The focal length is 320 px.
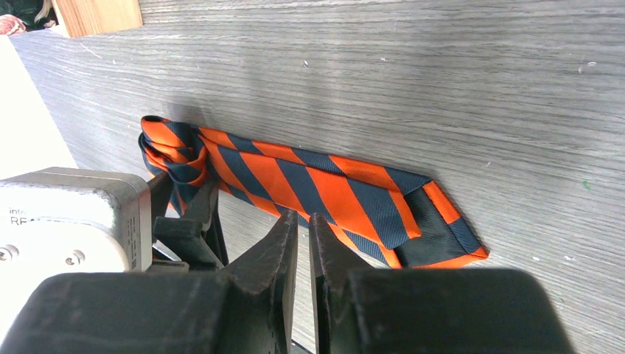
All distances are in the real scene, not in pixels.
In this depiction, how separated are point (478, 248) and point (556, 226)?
0.03 m

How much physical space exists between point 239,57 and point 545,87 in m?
0.16

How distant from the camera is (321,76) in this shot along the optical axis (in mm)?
168

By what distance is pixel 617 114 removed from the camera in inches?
4.17

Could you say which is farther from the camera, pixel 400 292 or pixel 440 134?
pixel 440 134

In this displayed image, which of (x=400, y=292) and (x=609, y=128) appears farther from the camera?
(x=609, y=128)

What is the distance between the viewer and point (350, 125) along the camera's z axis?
0.564 feet

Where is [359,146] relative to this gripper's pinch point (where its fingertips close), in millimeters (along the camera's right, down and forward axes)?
(31, -37, 26)

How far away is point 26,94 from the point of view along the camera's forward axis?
0.52 m

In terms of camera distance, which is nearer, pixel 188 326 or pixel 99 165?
pixel 188 326

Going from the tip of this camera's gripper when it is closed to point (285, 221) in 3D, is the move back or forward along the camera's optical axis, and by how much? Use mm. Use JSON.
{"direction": "back", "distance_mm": 22}

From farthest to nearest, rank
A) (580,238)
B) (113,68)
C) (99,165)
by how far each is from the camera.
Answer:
(99,165) > (113,68) > (580,238)

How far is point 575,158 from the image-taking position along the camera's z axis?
0.389 ft

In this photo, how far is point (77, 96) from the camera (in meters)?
0.39

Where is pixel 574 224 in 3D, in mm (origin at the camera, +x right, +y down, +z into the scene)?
(109, 18, 130)

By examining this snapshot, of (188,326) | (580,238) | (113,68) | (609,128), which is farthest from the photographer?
(113,68)

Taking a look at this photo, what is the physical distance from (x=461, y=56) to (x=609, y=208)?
81 millimetres

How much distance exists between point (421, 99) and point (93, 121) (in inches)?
16.45

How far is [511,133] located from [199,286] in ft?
0.45

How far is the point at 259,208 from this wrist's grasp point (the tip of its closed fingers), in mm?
109

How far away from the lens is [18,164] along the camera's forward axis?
0.55 m

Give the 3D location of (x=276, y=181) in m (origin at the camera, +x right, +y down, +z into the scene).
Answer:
(-0.021, 0.000, 0.215)

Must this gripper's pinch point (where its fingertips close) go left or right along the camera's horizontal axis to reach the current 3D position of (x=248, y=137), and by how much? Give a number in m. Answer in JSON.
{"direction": "left", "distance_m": 0.040}

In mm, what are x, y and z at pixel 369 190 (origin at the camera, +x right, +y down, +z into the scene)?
(33, 5, 171)

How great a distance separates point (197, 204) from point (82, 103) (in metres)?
0.30

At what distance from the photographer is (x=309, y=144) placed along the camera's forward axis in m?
0.20

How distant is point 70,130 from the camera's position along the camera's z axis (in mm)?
478
